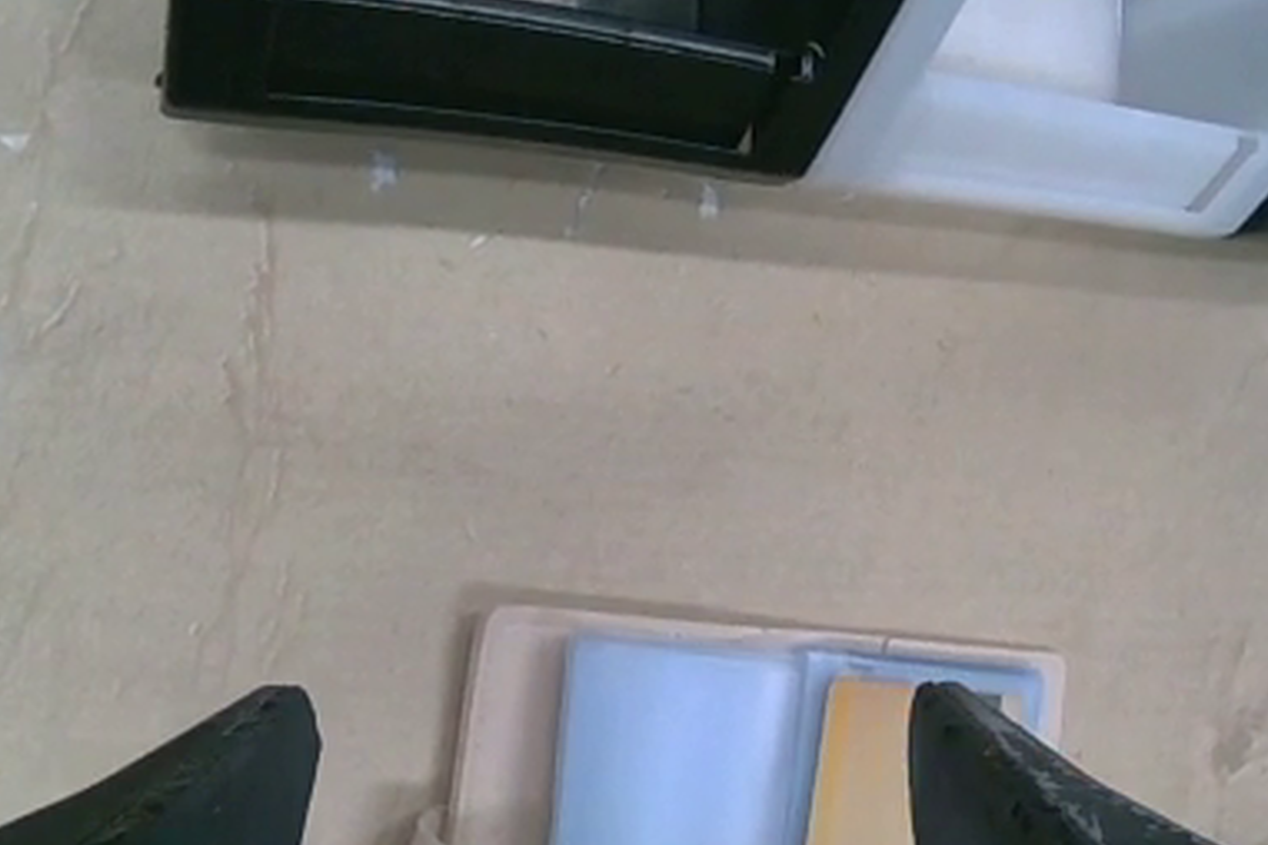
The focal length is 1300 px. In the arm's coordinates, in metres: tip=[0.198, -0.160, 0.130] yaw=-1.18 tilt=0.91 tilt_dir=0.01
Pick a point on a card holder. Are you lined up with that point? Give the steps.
Card holder: at (637, 800)
Going straight down, the gripper lands at: (368, 614)
Error right in the picture: about 0.051 m
Error up in the picture: about -0.038 m
Picture right, in the arm's axes = (cos(yaw), sin(yaw)) = (cos(-1.18), sin(-1.18)) = (0.381, -0.925)
Picture up, in the arm's axes = (-sin(yaw), cos(yaw)) = (0.925, 0.381)
Move = error right * picture right + error up * picture up = 0.051 * (0.381, -0.925) + (-0.038) * (0.925, 0.381) = (-0.016, -0.062) m
Target = tip + move = (0.198, -0.160) + (-0.016, -0.062) = (0.182, -0.222) m
Distance to move = sqrt((-0.016)^2 + (-0.062)^2) = 0.064 m
Lined up (within 0.02 m)? 0.064 >= 0.02, so no
